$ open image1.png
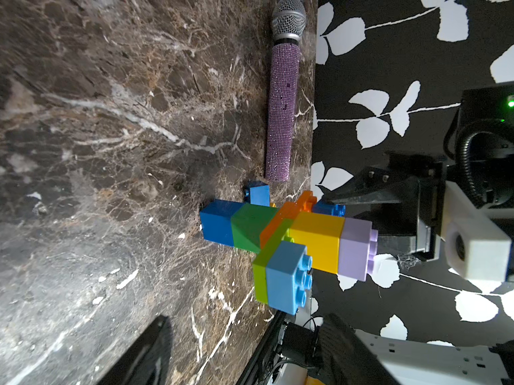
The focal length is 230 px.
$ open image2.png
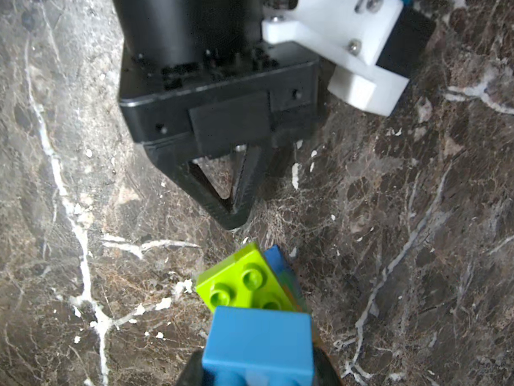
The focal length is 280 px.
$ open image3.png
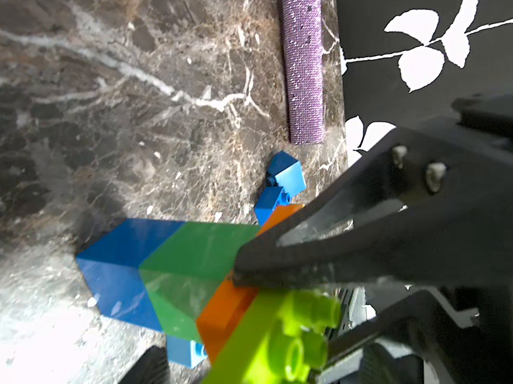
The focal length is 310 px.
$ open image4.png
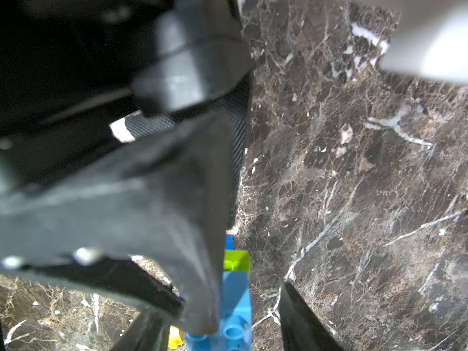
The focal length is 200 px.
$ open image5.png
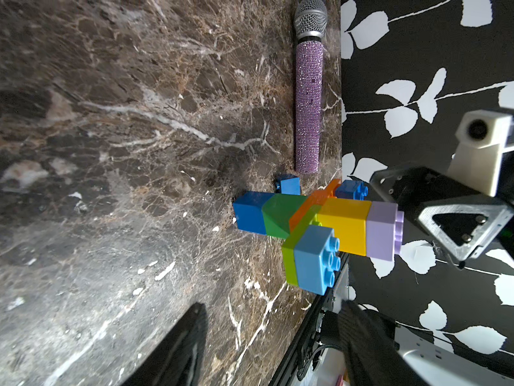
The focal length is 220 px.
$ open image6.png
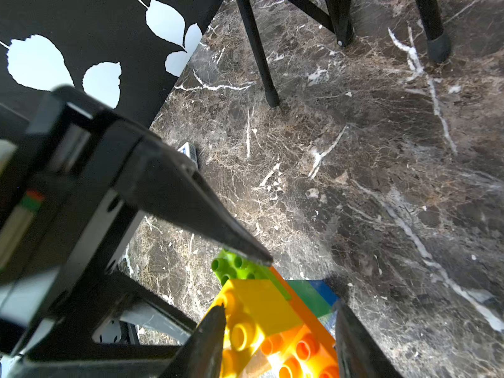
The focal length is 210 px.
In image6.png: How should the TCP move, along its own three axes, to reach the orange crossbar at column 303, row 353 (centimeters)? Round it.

1 cm to the right, 3 cm down, 0 cm forward.

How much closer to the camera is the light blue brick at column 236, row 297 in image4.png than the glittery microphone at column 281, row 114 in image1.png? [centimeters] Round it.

24 cm.

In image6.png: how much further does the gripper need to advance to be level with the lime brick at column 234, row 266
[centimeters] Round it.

About 5 cm.

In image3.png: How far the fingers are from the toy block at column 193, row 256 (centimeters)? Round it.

About 4 cm.

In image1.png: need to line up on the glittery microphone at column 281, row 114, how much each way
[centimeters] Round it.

6 cm to the right, 4 cm up.

